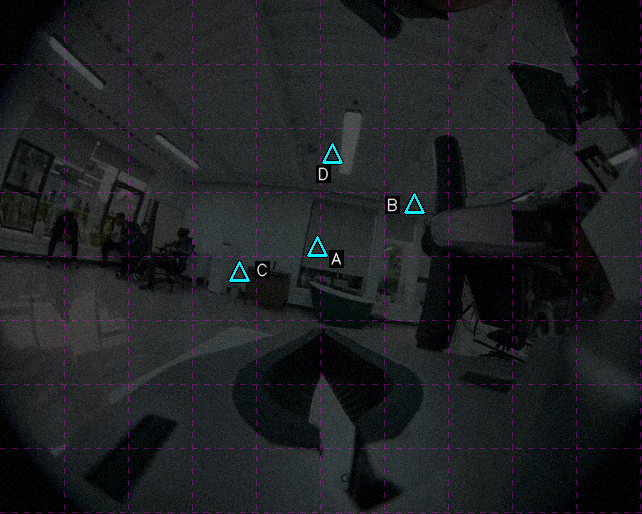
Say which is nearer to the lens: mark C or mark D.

mark D

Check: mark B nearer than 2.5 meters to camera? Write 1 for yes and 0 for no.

0

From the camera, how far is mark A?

around 3.40 meters

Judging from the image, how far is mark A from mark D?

around 1.88 meters

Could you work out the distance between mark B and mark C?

around 4.25 meters

